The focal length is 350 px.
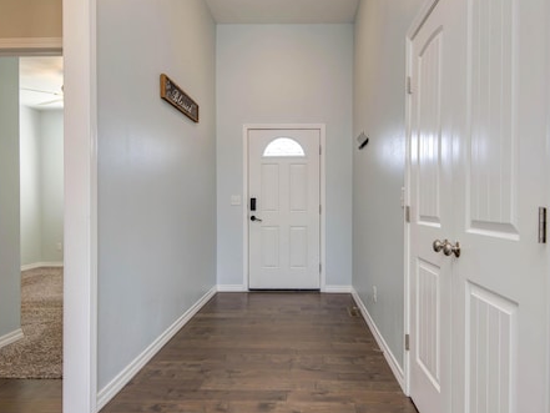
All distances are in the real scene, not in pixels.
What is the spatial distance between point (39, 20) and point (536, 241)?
2.73 metres

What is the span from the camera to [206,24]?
3.80 metres

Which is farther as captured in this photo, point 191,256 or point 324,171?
point 324,171

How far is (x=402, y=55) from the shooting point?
6.44 ft

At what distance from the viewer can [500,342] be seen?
0.98 meters

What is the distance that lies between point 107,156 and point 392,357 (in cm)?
203

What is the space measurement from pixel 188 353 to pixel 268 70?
3200 mm

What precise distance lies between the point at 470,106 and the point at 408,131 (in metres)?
0.65

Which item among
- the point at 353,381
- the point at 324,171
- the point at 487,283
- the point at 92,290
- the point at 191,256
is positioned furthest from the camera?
the point at 324,171

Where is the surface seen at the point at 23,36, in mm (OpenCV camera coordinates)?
(-1520, -1024, 2161)

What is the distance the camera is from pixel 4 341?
8.36 feet

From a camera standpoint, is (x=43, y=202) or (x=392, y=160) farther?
(x=43, y=202)

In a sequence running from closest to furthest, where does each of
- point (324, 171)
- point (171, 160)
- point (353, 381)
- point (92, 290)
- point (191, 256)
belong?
point (92, 290), point (353, 381), point (171, 160), point (191, 256), point (324, 171)

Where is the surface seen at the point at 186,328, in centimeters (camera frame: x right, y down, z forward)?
(-75, 103, 296)

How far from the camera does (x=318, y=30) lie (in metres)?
4.14

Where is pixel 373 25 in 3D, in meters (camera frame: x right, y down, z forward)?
(0.80, -1.46, 2.84)

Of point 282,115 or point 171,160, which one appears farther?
point 282,115

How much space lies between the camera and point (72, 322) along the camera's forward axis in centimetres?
168

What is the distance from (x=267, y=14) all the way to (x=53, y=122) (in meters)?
4.52

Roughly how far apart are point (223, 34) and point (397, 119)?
9.70 ft

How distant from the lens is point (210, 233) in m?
4.00

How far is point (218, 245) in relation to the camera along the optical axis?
4259 millimetres

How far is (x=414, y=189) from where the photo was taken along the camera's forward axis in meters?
1.75
